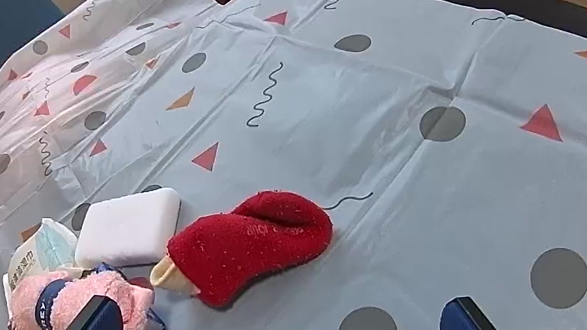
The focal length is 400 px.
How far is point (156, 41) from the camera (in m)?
0.514
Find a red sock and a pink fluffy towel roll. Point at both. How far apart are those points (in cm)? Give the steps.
Red sock: at (276, 230), depth ≈ 22.5 cm
Pink fluffy towel roll: at (45, 303), depth ≈ 22.1 cm
Offset across the image ≈ 16.1 cm
Depth offset = 22.5 - 22.1 = 0.4 cm
Distance = √(offset across the image² + depth offset²) = √(16.1² + 0.4²) = 16.1 cm
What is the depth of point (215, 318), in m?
0.235
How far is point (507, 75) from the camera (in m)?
0.228
